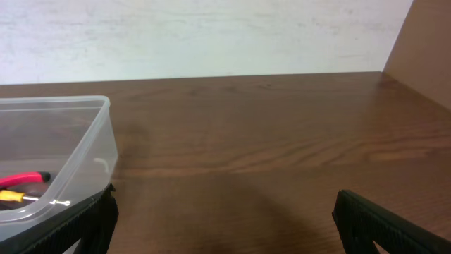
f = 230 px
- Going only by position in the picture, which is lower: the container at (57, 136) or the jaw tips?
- The jaw tips.
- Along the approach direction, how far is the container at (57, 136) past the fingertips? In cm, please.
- 22.3 centimeters.
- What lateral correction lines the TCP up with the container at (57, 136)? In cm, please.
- Left: 24.5 centimeters.
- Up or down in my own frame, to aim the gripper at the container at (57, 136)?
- Down.
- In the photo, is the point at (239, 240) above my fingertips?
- No.
